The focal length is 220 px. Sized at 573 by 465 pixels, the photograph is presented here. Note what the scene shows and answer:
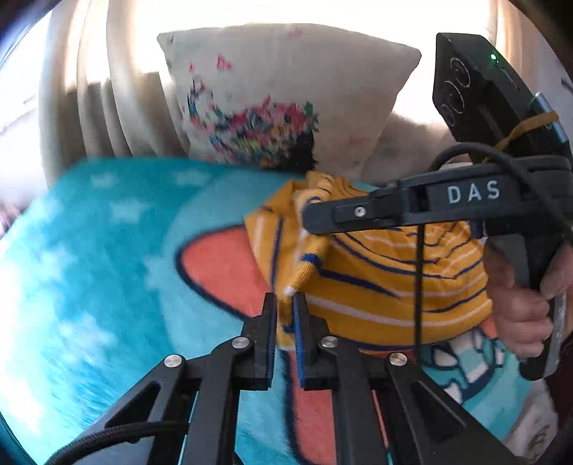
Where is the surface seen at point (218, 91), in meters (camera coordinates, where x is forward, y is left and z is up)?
(0.232, 0.087, 0.197)

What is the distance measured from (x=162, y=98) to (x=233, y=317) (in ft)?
1.24

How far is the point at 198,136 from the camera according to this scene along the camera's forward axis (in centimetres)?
29.4

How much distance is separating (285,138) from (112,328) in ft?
1.01

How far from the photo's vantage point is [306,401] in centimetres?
12.9

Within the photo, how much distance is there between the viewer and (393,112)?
0.35 meters

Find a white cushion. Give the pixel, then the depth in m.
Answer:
[287, 97], 0.239 m

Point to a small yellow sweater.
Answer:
[387, 286]

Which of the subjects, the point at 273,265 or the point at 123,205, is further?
the point at 123,205

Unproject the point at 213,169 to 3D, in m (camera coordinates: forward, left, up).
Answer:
(0.332, 0.115, 0.117)

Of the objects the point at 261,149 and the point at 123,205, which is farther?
the point at 261,149

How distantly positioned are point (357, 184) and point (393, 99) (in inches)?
7.35

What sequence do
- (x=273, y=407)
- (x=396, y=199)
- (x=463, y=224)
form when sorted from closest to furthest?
(x=396, y=199) < (x=273, y=407) < (x=463, y=224)

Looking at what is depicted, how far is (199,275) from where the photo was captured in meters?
0.19

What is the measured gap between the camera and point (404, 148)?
0.43 m

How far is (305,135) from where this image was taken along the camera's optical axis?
0.29 meters

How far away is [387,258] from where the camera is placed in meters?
0.22

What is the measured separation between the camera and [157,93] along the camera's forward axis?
0.27 m

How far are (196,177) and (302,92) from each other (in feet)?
0.64

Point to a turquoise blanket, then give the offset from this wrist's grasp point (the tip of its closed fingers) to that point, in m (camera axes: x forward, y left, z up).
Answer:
[107,268], offset (0.033, 0.172, 0.007)
